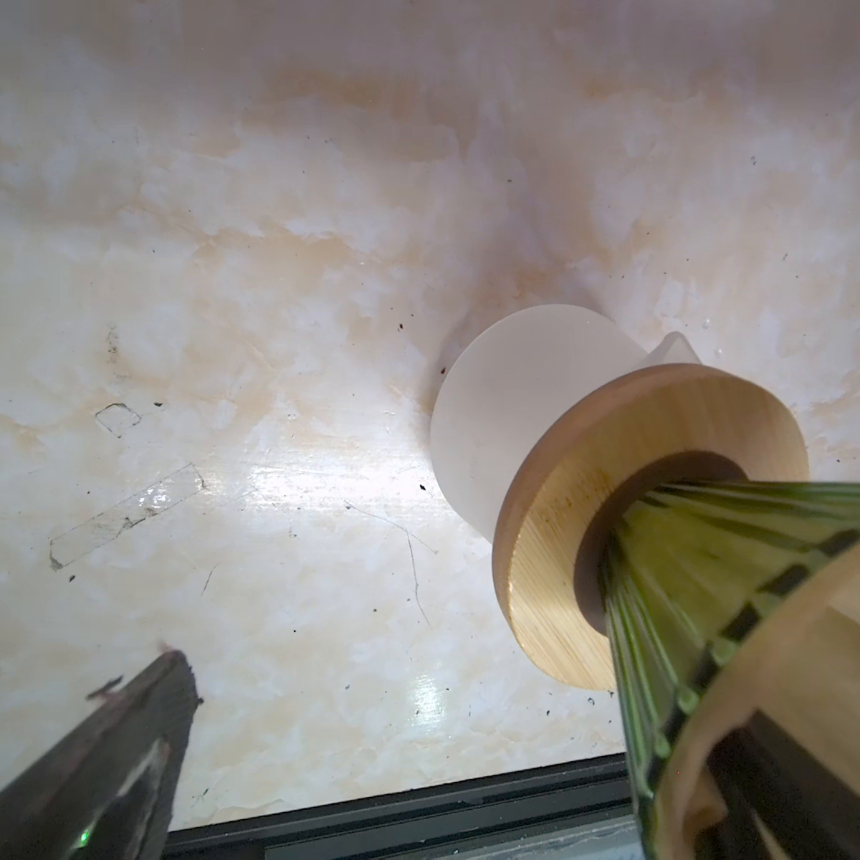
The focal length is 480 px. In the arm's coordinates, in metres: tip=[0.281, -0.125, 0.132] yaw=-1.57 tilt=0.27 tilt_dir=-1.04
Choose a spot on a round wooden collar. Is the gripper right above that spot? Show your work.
Round wooden collar: at (677, 422)
Where the gripper would land: (347, 437)
Offset right in the picture ≈ 0.078 m
Offset up in the picture ≈ 0.035 m
Picture right, in the arm's axes = (cos(yaw), sin(yaw)) = (cos(-1.57), sin(-1.57)) = (0.001, -1.000)
Picture up, in the arm's axes = (-sin(yaw), cos(yaw)) = (1.000, 0.001)
Move = offset right * picture right + offset up * picture up = 0.078 * (0.001, -1.000) + 0.035 * (1.000, 0.001) = (0.035, -0.078) m
Target = tip + move = (0.281, -0.125) + (0.035, -0.078) = (0.316, -0.203) m
Length of the move = sqrt(0.035^2 + (-0.078)^2) = 0.085 m
Lined up (within 0.02 m)? 0.085 >= 0.02, so no
